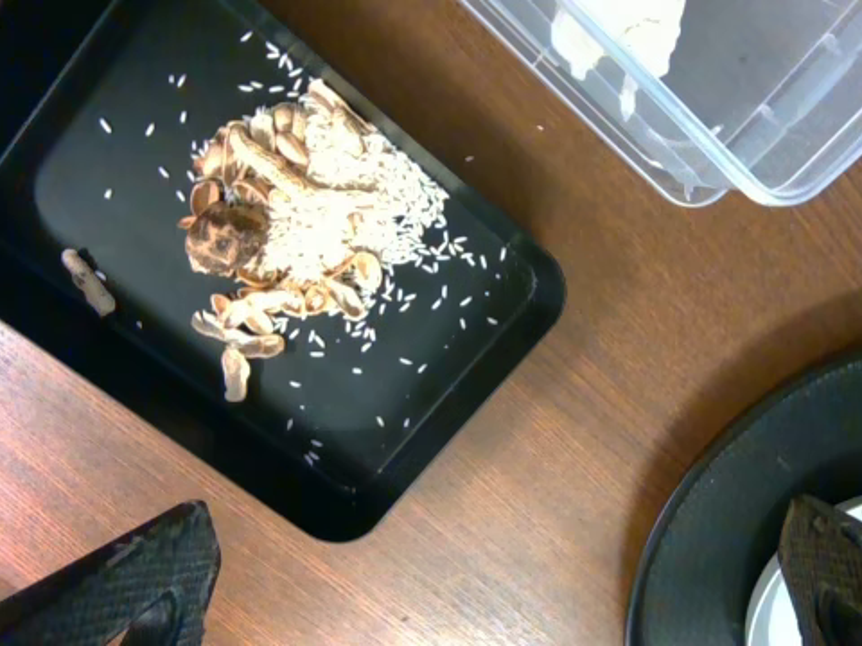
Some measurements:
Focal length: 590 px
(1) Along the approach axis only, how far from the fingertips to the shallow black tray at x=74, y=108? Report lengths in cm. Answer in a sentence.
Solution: It's 23.2 centimetres.
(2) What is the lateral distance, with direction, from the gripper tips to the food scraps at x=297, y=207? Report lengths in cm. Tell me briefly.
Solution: About 10.5 centimetres left, I think.
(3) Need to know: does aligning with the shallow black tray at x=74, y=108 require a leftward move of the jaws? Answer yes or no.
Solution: Yes
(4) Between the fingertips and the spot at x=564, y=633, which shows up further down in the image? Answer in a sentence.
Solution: The spot at x=564, y=633 is further down in the image.
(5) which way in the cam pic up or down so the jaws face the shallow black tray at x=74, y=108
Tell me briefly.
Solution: Up, in its own frame.
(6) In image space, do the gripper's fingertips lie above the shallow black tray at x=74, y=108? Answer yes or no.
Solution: No.
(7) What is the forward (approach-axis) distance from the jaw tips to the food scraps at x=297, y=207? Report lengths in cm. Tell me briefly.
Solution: 22.0 centimetres ahead.
